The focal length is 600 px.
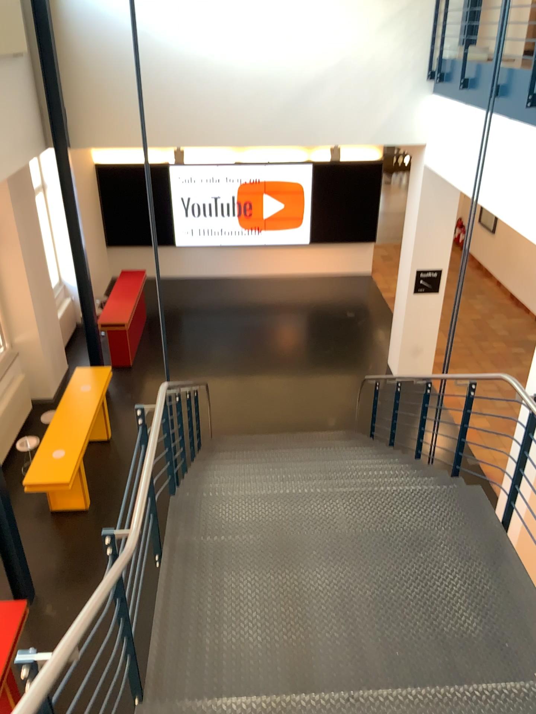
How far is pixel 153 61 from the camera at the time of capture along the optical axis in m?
4.22

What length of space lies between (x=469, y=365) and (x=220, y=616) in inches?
102

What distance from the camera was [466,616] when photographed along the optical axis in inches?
126

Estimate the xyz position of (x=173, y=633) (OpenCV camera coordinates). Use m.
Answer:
(-0.49, 1.48, 3.11)

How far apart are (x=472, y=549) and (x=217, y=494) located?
1.72 metres

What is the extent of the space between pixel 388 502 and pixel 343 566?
668 millimetres

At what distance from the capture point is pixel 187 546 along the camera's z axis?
11.9 feet

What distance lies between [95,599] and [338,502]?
251 centimetres

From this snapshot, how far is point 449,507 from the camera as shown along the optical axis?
3943 mm

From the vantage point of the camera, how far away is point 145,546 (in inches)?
128

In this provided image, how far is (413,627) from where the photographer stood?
3.14 m

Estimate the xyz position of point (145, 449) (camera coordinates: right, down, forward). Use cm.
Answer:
(-59, 49, 291)

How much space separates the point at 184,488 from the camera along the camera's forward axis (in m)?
4.48

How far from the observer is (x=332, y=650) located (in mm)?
3035

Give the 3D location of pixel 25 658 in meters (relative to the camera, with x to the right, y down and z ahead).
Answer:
(-0.65, 0.83, 1.60)

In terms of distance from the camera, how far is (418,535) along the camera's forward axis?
3738 millimetres
